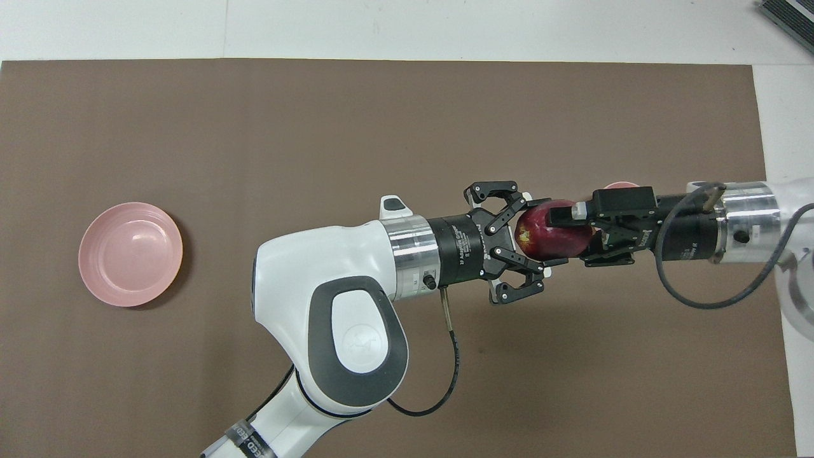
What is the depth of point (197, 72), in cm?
92.6
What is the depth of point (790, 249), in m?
0.437
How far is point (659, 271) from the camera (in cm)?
87.1
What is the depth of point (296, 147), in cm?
90.0
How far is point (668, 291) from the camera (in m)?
0.865
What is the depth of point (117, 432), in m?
0.813
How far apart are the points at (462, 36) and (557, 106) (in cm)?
25.4
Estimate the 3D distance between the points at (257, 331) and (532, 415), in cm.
55.6
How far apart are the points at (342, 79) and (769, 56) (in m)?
0.919
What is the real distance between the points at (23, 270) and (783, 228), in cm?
120.7
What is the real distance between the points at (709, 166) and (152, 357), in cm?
117.1
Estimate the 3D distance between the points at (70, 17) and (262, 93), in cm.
46.2
